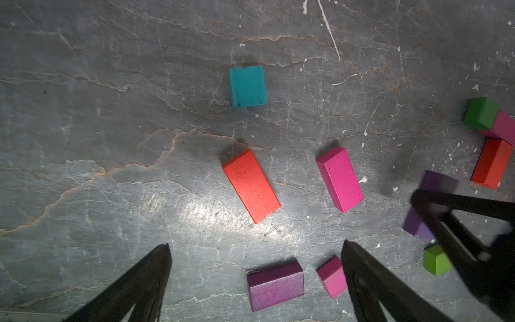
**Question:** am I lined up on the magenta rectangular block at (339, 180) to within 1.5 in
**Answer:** No

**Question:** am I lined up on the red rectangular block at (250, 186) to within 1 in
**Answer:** Yes

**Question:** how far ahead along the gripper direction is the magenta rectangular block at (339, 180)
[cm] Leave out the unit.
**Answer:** 9.3

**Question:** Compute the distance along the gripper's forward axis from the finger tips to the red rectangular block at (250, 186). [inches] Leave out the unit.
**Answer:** 2.8

